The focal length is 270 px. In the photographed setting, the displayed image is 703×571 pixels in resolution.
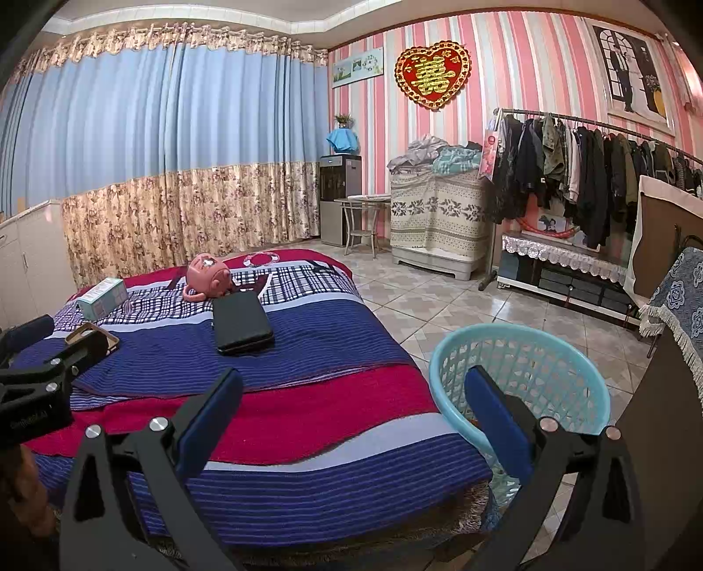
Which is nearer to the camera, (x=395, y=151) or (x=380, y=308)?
(x=380, y=308)

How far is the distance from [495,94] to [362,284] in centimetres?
202.5

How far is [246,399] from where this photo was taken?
23.6cm

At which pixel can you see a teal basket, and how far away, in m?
(521, 387), 0.368 m

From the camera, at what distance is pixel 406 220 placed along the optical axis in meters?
2.125

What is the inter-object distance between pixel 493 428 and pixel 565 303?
2.025 metres

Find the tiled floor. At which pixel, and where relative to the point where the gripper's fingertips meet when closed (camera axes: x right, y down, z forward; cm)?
[462,308], offset (66.3, 8.2, 142.1)

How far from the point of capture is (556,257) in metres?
1.466

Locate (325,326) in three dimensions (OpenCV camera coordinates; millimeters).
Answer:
(-37, 52, 368)

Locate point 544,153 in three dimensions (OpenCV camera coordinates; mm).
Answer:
(1236, -871, 1258)

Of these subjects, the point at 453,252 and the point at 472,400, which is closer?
the point at 472,400

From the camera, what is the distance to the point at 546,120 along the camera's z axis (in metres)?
1.141

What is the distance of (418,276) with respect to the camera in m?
2.049

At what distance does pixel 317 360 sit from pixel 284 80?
10.521ft

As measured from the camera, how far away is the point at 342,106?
2.725m

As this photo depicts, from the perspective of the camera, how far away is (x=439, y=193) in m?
1.864

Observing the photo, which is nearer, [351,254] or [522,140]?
[522,140]

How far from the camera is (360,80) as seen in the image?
2.437 m

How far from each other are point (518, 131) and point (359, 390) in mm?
1908
